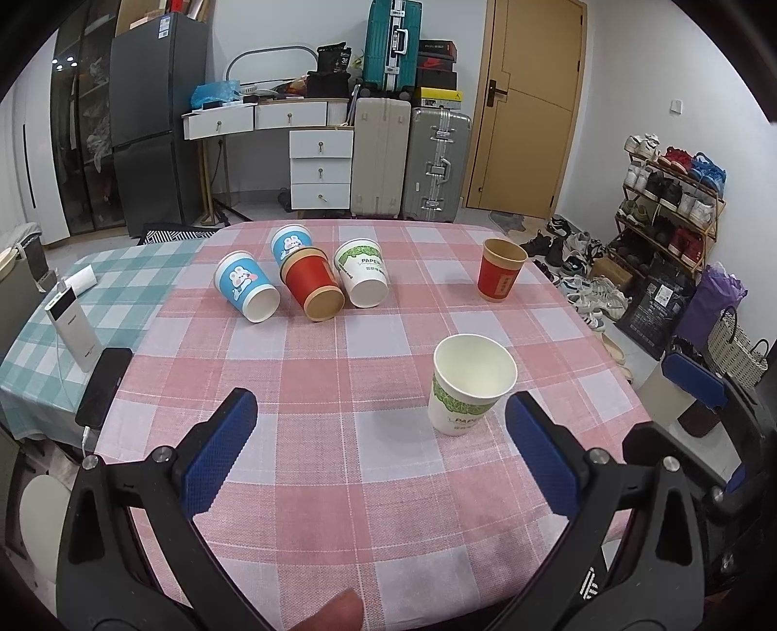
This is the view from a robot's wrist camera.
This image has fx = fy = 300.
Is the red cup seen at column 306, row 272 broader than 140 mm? no
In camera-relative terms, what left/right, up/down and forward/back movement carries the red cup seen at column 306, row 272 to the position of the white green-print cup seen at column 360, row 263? right 69 mm, up 15 mm, forward 29 mm
